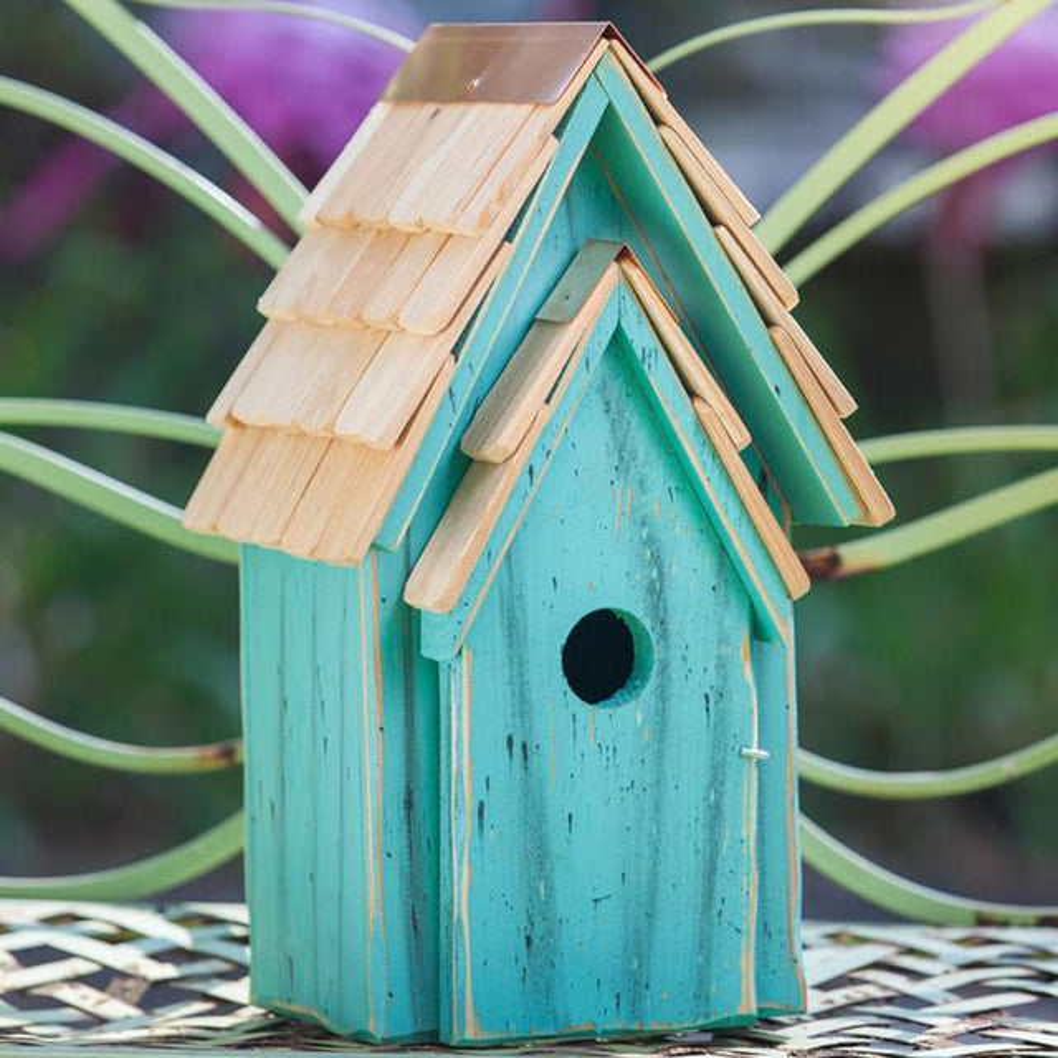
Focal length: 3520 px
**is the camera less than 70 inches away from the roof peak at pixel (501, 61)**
yep

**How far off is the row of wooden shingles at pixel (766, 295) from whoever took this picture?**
Close to 43.8 inches.

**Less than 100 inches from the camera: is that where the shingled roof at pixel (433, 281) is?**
yep

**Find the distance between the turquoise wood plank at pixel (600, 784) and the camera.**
Looks like 43.6 inches.

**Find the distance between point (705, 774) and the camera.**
It's about 44.2 inches away.

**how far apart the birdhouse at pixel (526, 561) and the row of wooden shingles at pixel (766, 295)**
~4.5 inches

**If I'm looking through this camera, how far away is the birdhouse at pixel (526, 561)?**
It's 42.9 inches away.

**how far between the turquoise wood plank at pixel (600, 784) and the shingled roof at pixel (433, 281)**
Somewhere around 6.6 inches.

